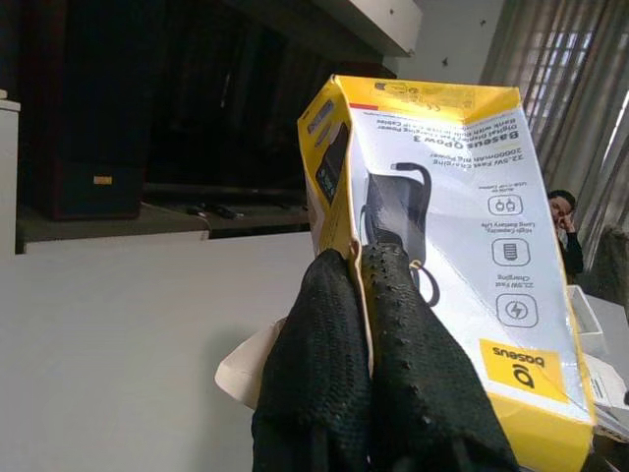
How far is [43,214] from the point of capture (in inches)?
37.15

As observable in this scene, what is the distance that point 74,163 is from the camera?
929 mm

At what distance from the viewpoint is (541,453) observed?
0.09 metres

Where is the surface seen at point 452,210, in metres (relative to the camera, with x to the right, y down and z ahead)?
(0.048, -0.009, 0.141)

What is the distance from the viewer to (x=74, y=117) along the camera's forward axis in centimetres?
89.6

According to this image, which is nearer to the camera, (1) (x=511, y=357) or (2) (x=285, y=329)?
(2) (x=285, y=329)

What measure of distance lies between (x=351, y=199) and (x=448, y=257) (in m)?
0.04

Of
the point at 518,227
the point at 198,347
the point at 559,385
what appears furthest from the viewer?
the point at 198,347

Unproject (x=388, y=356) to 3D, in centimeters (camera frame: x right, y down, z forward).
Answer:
(1.1, 1.8, 6.1)

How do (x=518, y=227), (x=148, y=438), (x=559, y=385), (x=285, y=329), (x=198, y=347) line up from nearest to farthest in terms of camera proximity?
(x=285, y=329) → (x=559, y=385) → (x=518, y=227) → (x=148, y=438) → (x=198, y=347)

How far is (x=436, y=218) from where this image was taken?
13.9cm

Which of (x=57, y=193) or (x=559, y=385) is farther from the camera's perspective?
(x=57, y=193)

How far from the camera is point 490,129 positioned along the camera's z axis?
161 mm

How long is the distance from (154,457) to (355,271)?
25.3cm

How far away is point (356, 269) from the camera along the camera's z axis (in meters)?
0.09

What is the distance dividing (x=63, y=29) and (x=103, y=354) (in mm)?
805

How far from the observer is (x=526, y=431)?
0.284 ft

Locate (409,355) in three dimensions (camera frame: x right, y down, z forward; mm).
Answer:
(14, 18, 60)

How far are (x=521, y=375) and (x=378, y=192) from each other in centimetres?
7.2

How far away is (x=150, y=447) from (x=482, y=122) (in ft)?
0.94

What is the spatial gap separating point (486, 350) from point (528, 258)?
0.04 meters

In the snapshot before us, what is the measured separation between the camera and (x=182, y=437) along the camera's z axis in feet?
0.93

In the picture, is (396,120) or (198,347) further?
(198,347)
